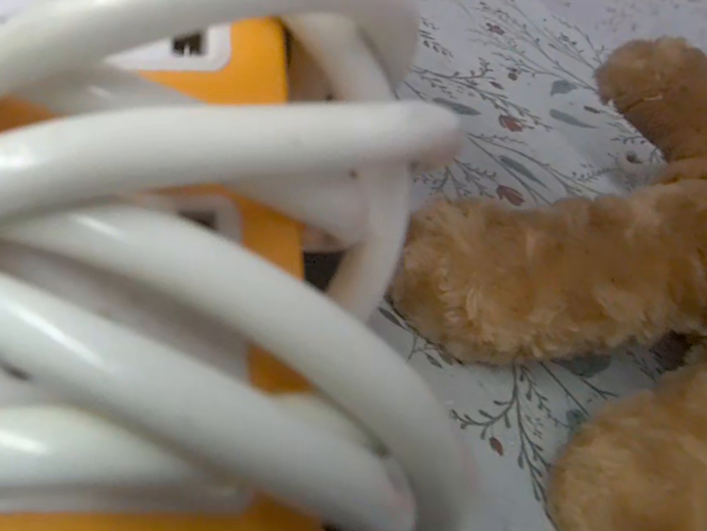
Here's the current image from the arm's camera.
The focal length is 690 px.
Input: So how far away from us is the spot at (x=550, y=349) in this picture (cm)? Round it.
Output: 33 centimetres.
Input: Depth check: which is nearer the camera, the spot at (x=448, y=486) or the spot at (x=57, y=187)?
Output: The spot at (x=57, y=187).
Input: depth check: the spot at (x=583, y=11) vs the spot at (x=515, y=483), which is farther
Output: The spot at (x=583, y=11).
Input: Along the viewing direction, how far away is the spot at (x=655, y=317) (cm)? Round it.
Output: 33 centimetres.
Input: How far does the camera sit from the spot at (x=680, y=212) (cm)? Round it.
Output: 33 centimetres.
